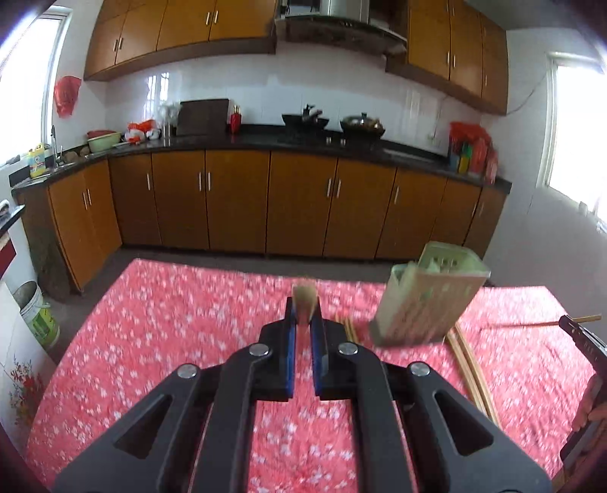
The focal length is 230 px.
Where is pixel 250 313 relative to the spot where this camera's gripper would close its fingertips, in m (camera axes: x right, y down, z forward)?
(-0.078, 0.063, 0.202)

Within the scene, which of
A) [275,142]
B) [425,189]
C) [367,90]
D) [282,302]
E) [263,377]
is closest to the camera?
[263,377]

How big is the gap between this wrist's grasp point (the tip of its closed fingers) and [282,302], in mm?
240

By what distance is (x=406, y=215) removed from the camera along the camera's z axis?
1445mm

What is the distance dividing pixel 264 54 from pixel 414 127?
136.0 centimetres

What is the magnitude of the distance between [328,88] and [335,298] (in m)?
1.72

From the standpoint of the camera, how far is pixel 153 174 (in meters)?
1.18

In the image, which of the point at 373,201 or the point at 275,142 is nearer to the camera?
the point at 275,142

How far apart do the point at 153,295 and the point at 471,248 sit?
2.13 m

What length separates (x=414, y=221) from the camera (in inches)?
58.01

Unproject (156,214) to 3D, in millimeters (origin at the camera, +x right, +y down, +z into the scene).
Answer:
(-973, -224, 1319)

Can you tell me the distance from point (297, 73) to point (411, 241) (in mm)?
1527

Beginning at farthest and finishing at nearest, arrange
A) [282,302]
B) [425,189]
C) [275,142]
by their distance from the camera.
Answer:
[425,189] > [275,142] > [282,302]

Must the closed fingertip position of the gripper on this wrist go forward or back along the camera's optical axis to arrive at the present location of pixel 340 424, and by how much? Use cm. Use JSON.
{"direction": "forward", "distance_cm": 6.8}

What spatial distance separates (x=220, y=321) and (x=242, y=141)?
3.929 feet

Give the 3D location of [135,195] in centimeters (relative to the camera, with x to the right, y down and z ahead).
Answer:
(-111.5, -34.9, 123.3)

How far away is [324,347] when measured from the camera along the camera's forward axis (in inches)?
3.17

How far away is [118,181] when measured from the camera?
1165 mm

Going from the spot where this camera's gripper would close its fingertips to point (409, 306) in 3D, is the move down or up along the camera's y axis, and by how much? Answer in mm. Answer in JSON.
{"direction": "down", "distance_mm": 36}

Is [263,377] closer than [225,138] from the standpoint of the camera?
Yes

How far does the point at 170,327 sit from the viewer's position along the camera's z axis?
0.28 meters

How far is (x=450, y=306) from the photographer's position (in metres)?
0.26

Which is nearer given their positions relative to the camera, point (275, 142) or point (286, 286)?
point (286, 286)

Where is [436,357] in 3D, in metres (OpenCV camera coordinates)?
(0.202, 0.166, 0.282)

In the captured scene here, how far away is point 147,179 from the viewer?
1.19 m

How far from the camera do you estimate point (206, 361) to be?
0.818 ft

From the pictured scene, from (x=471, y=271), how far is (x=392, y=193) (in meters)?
1.21
